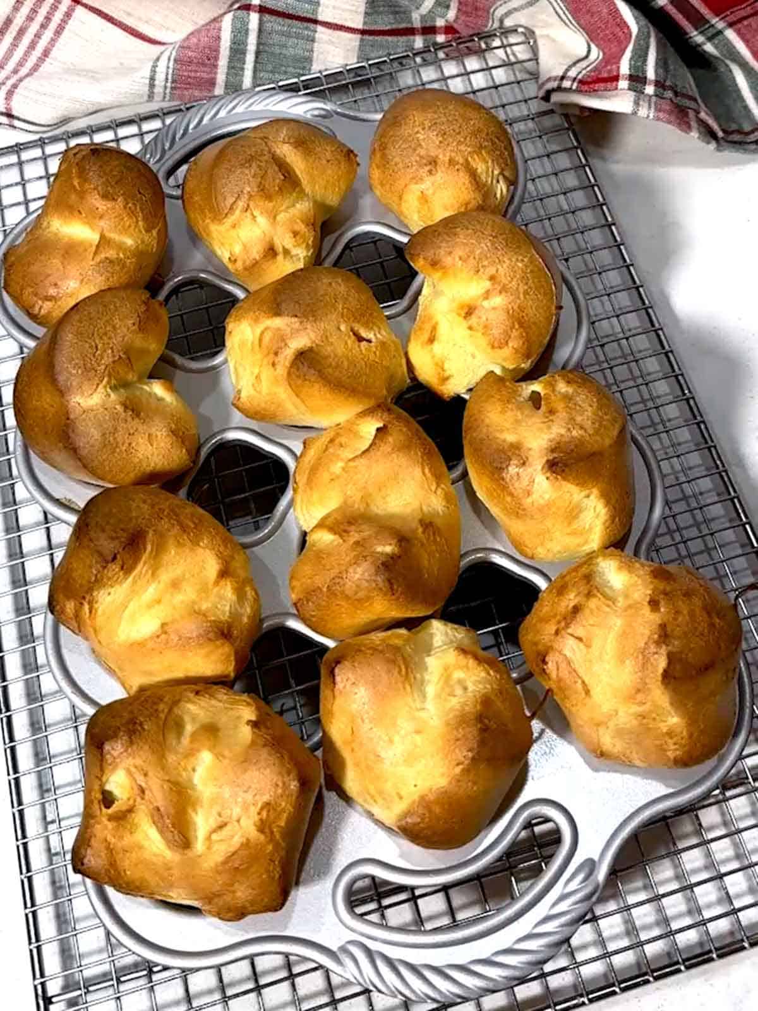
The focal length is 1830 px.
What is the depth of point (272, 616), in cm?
68.3
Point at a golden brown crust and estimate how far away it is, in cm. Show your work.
Pixel: (196, 800)
Edges: (85, 751), (301, 847)
Size in pixels = √((301 − 85)² + (847 − 751)²) = 236 px
Actual size ≈ 8.0 cm
Distance = focal length × actual size ÷ size in pixels = 1830 × 8.0 ÷ 236 = 62.0 cm
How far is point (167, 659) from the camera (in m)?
0.65
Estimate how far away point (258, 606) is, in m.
0.67
